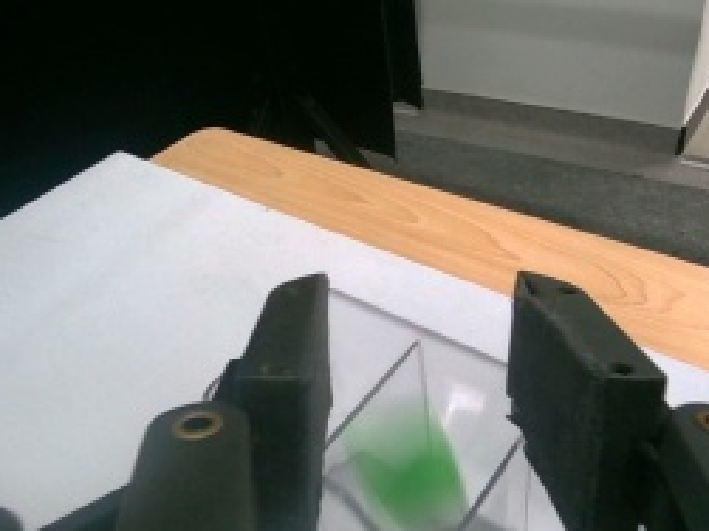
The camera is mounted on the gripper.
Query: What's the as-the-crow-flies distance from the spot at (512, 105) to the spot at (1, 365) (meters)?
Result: Close to 1.73 metres.
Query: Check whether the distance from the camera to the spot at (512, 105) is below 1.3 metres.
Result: nope
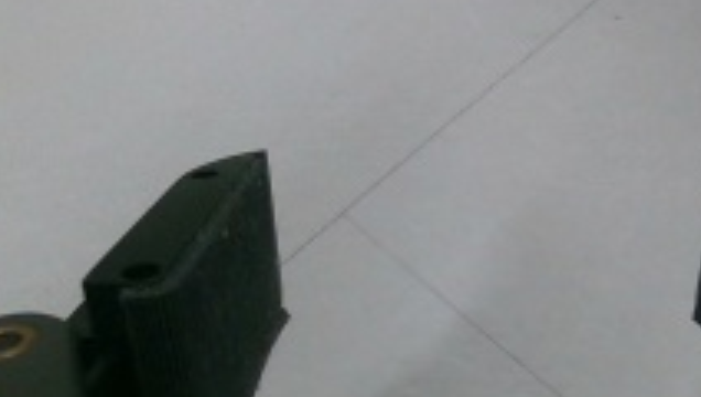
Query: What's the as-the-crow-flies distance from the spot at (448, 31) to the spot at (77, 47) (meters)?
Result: Close to 0.10 metres.
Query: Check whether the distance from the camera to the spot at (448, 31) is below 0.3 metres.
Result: yep
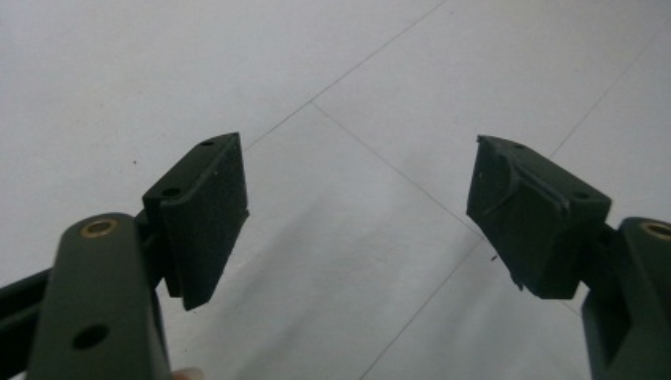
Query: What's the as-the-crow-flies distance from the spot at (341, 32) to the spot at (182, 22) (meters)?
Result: Close to 0.09 metres.
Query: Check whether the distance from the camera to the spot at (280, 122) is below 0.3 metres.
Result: yep
